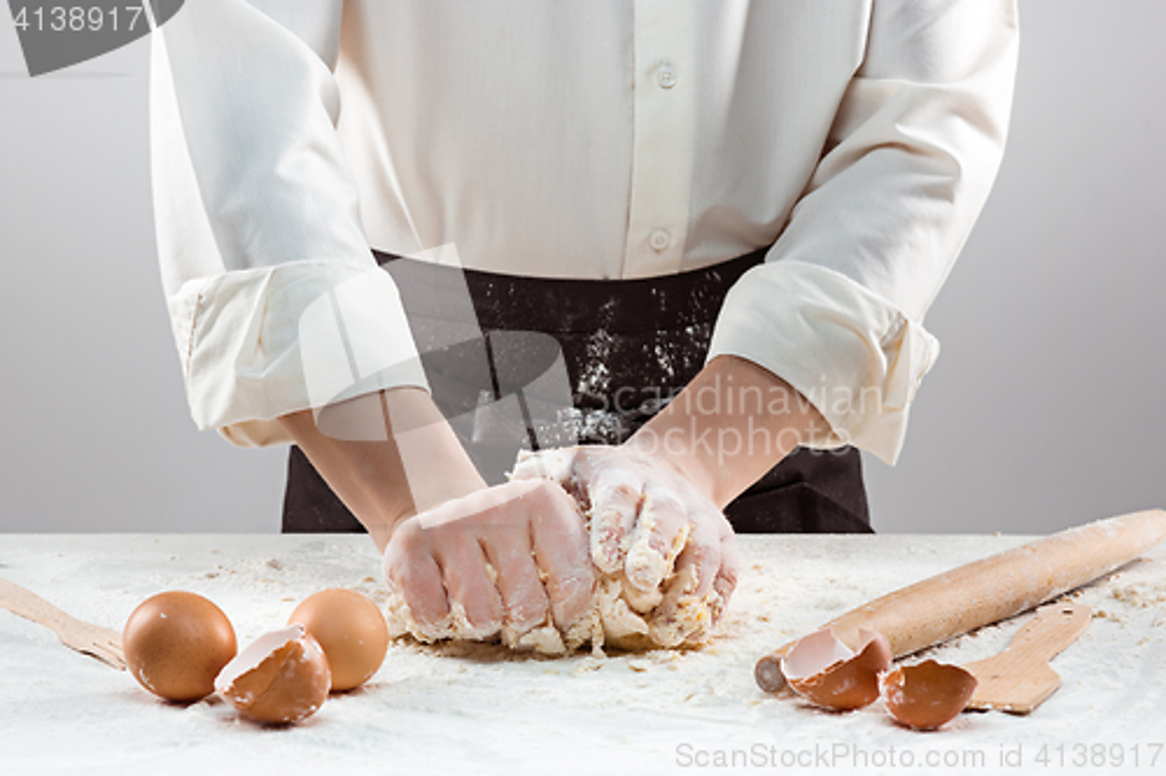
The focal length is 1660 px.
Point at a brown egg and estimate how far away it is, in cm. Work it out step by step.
Location: (278, 676)
Endpoints: (222, 695), (327, 660)
Apparent span = √((327 − 222)² + (695 − 660)²) = 111 px
Physical span ≈ 4.8 cm
Distance = focal length × physical span / apparent span = 1660 × 4.8 / 111 = 71.8 cm
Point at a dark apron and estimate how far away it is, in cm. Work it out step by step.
Location: (595, 383)
Endpoints: (292, 448), (857, 453)
Apparent span = √((857 − 292)² + (453 − 448)²) = 565 px
Physical span ≈ 37.8 cm
Distance = focal length × physical span / apparent span = 1660 × 37.8 / 565 = 111.1 cm
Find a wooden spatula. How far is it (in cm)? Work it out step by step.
Location: (1029, 660)
Endpoints: (982, 707), (1080, 604)
Apparent span = √((1080 − 982)² + (707 − 604)²) = 142 px
Physical span ≈ 6.8 cm
Distance = focal length × physical span / apparent span = 1660 × 6.8 / 142 = 79.5 cm
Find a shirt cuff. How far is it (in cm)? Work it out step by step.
Location: (288, 343)
Endpoints: (183, 362), (406, 322)
Apparent span = √((406 − 183)² + (362 − 322)²) = 227 px
Physical span ≈ 12.7 cm
Distance = focal length × physical span / apparent span = 1660 × 12.7 / 227 = 92.9 cm
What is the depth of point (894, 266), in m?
1.007
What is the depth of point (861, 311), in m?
0.989
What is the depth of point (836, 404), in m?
1.002
